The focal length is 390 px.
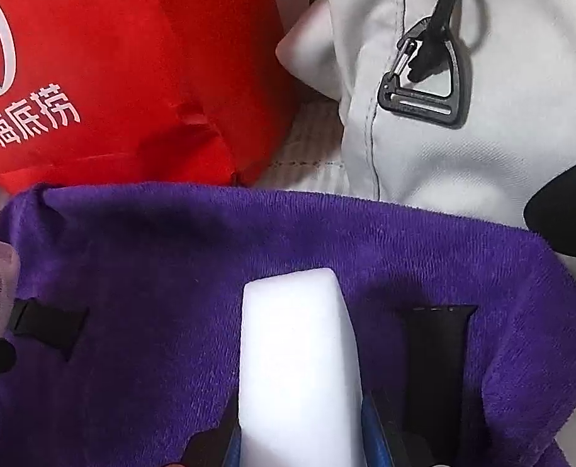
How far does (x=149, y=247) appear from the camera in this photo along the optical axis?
0.203 metres

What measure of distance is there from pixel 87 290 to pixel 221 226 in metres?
0.095

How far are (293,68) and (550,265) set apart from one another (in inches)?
5.61

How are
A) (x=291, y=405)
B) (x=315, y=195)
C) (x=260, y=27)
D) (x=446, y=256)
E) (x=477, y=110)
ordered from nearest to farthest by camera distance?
(x=291, y=405), (x=477, y=110), (x=446, y=256), (x=315, y=195), (x=260, y=27)

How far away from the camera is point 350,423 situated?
0.278 feet

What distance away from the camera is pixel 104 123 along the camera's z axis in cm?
17.2

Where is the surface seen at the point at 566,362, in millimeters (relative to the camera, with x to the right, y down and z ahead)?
(88, 37, 94)

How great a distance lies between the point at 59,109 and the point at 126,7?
0.075 meters

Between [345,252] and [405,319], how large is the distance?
37 mm

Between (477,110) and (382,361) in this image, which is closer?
(477,110)

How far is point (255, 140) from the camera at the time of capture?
20.6 centimetres

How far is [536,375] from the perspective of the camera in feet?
0.311

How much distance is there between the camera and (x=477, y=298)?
13.5 centimetres

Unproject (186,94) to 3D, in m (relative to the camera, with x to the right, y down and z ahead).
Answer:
(-0.044, -0.061, 0.157)

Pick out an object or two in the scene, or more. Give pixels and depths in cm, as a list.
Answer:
- purple towel [186,264]: 19.2 cm
- white foam block [294,378]: 9.3 cm

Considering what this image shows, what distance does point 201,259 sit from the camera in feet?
0.624

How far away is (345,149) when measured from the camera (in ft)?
0.567

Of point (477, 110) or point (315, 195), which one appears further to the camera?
point (315, 195)
